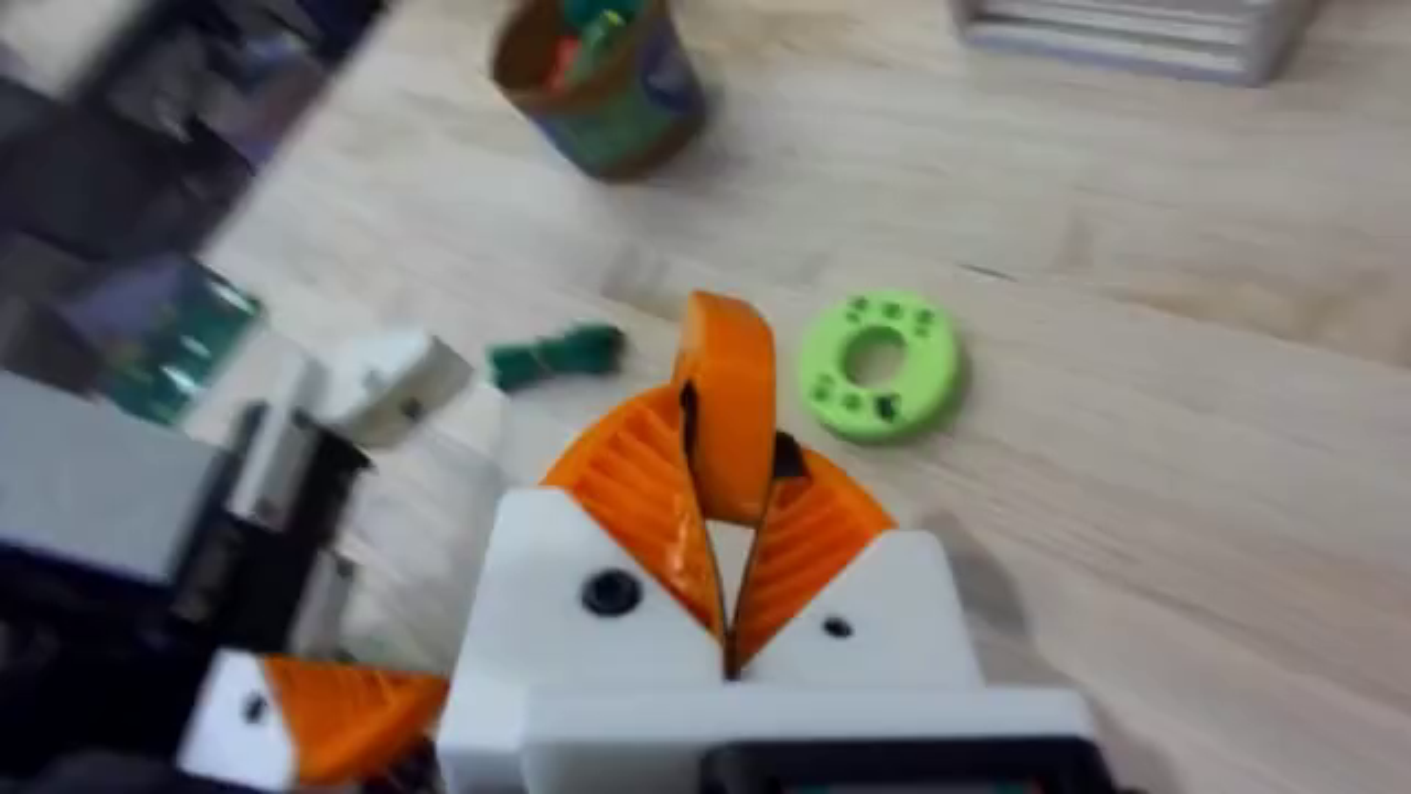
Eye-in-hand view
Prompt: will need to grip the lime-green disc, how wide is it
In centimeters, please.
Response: roughly 8.5 centimeters

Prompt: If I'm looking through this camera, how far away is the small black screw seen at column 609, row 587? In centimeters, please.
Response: roughly 13.7 centimeters

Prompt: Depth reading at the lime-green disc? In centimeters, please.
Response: roughly 41.5 centimeters

